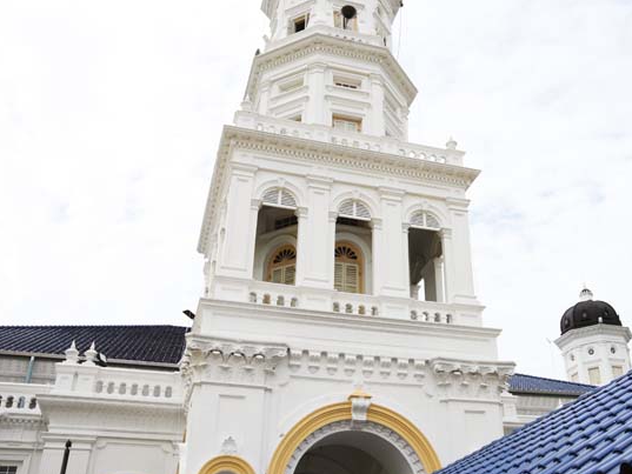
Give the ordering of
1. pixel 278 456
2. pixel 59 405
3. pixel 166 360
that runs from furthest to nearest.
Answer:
1. pixel 166 360
2. pixel 59 405
3. pixel 278 456

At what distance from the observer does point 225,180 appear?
19.6 metres

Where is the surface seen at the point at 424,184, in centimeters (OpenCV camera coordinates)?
(313, -153, 1942)

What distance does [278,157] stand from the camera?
62.2ft

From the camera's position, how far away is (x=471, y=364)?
1662 centimetres

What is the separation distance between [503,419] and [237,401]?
696cm

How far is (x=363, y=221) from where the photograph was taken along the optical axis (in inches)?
772

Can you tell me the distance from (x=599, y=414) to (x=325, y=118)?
15.1 m

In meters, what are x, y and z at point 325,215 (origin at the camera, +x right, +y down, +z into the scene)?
(0.29, -0.58, 18.43)

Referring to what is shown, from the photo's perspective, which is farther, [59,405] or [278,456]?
[59,405]

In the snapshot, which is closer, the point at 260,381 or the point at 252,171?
the point at 260,381

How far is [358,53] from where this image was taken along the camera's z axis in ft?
71.9

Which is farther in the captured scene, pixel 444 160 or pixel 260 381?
pixel 444 160

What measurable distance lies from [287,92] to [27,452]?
12.4 meters

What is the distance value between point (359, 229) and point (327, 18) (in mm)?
7637

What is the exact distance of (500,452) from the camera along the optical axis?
8.90 metres

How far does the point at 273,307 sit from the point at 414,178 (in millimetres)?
5826

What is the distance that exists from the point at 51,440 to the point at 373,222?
9.65m

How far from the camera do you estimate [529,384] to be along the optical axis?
1176 inches

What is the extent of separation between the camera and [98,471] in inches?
704

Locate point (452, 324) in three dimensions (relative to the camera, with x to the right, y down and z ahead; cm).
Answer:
(351, 222, 1732)

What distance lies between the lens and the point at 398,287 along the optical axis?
17.8 m

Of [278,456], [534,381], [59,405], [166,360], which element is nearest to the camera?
[278,456]
